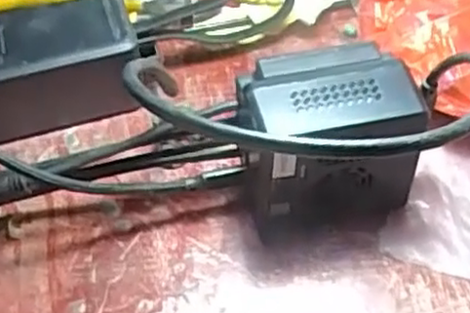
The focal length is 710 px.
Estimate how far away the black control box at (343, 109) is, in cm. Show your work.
Opposite edges: (247, 154), (427, 122)
Actual size ≈ 8.8 cm
Apparent size = √((427 - 247)² + (154 - 122)²) = 183 px
Depth = focal length × actual size / apparent size = 710 × 8.8 / 183 = 34.1 cm
